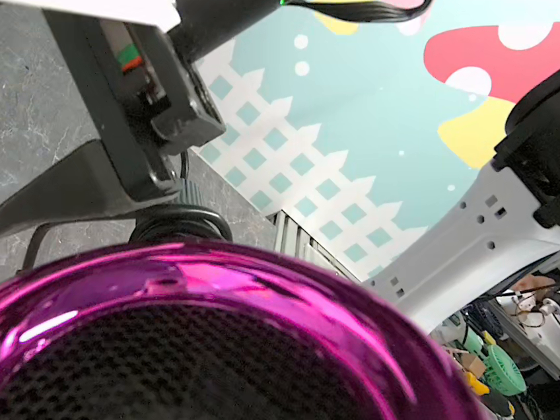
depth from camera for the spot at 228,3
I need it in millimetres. 130 millimetres
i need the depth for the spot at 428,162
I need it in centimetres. 74.5 centimetres
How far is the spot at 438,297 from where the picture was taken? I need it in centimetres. 40.5 centimetres
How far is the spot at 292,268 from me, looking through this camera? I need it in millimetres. 88 millimetres
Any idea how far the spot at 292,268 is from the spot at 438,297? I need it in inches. 13.5 inches
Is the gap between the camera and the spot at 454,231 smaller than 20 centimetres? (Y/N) N
